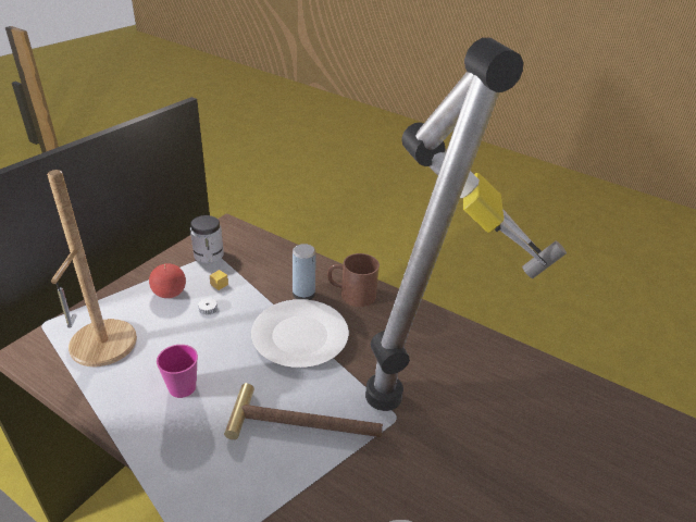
Need depth of the can near (303,272) from the camera. The depth is 4.2 feet.
Depth of the plate near (299,333) from the viewer? That's 4.1 feet.
Can you tell how much farther the camera is from the mug near (358,285) than from the spot at (423,243)? Depth difference is 1.3 feet.
How far is the cylinder near (547,257) from me, looking through this camera? Roughly 3.3 feet.
Seen from the camera, which is farther off, the spot at (160,144) or the spot at (483,480)? The spot at (160,144).
